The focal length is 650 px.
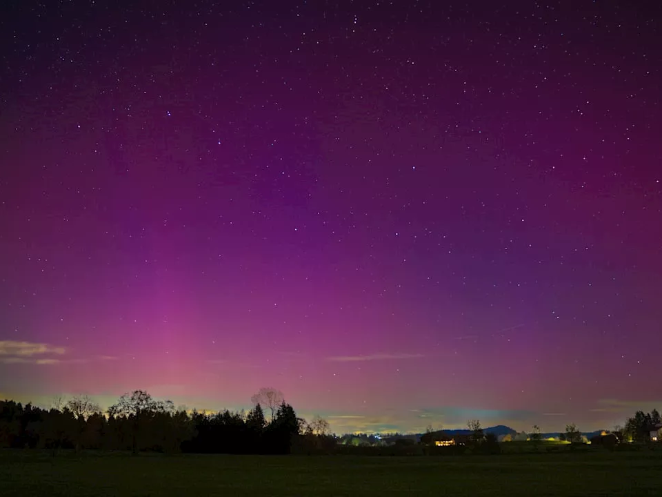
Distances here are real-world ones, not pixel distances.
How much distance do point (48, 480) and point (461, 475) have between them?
86.3 ft

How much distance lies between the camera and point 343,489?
32.9 metres

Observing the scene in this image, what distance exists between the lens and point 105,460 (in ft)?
251

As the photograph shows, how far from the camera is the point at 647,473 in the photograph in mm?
39868

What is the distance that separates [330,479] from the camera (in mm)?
41393

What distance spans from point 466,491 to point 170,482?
17.2 metres

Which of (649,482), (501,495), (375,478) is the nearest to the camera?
(501,495)

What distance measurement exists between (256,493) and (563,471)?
25.3 metres

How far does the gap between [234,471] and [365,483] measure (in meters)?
19.0

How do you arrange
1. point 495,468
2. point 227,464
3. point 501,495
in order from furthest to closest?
point 227,464, point 495,468, point 501,495

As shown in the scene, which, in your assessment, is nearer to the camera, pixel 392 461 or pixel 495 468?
pixel 495 468

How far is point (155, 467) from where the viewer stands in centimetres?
5937

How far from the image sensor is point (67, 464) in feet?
204

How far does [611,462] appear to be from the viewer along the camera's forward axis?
5811 cm

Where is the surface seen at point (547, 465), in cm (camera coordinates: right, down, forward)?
(1908, 1913, 5708)

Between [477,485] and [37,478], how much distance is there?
27.0 meters

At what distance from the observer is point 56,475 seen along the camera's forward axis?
4384 cm

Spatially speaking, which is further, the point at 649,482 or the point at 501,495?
the point at 649,482

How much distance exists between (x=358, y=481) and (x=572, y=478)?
41.6 ft

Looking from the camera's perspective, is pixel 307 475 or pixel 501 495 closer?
pixel 501 495

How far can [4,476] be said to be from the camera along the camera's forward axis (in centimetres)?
4195

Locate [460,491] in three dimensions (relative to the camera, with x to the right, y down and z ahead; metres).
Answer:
(6.12, 11.47, 30.74)

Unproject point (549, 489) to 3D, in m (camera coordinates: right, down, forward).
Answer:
(10.20, 11.26, 30.22)
